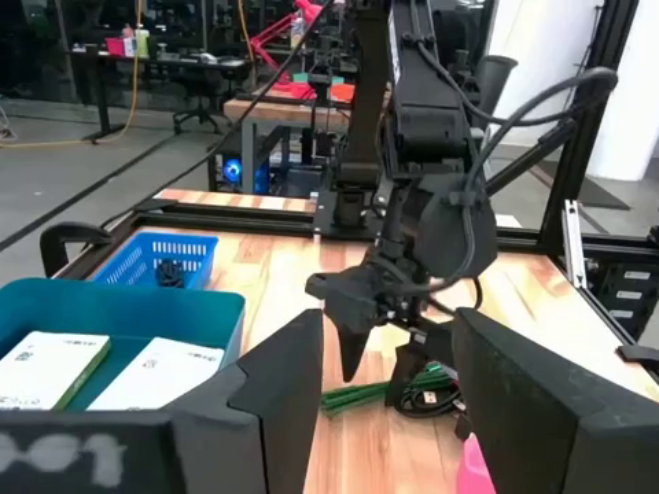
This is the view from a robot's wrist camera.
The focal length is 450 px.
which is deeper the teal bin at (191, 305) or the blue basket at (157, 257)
The blue basket
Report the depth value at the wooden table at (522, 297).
~65.8 cm
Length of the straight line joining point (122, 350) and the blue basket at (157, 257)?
~18.6 cm
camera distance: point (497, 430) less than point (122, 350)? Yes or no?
Yes
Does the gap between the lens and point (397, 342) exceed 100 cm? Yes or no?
No
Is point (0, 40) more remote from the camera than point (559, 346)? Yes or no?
Yes
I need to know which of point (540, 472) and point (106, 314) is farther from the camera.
Point (106, 314)
